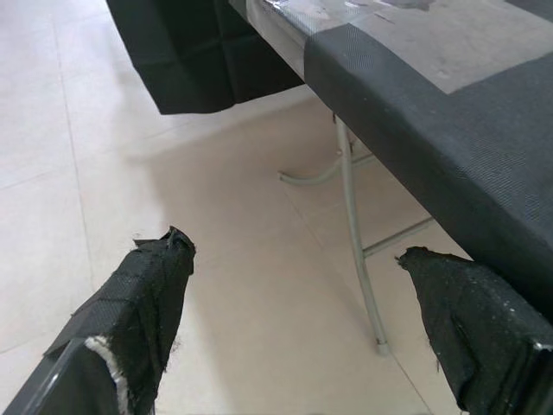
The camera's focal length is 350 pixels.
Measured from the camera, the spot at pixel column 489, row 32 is 0.137 m away.
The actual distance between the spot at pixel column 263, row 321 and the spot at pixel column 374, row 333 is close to 0.243 m.
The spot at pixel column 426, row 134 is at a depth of 0.108 m.
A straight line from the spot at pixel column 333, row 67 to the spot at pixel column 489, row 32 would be 0.062 m long.
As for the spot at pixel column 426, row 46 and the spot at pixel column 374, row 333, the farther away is the spot at pixel column 374, row 333.
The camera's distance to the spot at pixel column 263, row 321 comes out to 0.790 m.
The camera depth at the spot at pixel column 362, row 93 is 0.140 m.
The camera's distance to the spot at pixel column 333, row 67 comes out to 0.158 m.
